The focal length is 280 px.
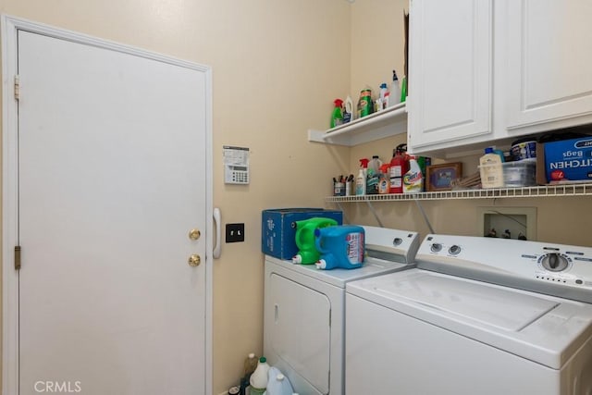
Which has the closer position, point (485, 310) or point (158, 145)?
point (485, 310)

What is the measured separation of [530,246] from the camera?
1.14 meters

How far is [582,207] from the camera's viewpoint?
1205 mm

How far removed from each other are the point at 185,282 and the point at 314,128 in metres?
1.47

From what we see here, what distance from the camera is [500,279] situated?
117cm

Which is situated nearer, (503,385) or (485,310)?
(503,385)

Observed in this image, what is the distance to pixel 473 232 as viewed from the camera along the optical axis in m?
1.55

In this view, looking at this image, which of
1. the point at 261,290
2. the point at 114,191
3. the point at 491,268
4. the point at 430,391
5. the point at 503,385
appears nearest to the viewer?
the point at 503,385

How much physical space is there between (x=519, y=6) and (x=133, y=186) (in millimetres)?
1968

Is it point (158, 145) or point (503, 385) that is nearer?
point (503, 385)

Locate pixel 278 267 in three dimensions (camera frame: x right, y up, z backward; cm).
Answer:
(-11, -45, -177)

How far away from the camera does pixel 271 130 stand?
2037 millimetres

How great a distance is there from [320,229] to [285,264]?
0.32 metres

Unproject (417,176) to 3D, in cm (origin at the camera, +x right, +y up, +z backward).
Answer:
(71, 12, -162)

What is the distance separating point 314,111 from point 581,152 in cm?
162

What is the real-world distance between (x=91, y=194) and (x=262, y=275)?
1.14 meters

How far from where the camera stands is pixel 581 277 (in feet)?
3.19

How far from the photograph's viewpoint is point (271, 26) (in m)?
2.04

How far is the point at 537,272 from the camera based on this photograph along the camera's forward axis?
1.06 metres

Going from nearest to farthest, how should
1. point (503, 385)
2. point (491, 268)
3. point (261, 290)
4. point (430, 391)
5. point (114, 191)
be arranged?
point (503, 385) → point (430, 391) → point (491, 268) → point (114, 191) → point (261, 290)

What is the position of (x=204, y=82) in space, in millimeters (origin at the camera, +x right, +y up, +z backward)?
(-585, 736, -1784)

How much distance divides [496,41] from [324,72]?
52.9 inches

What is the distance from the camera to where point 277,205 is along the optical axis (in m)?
2.06
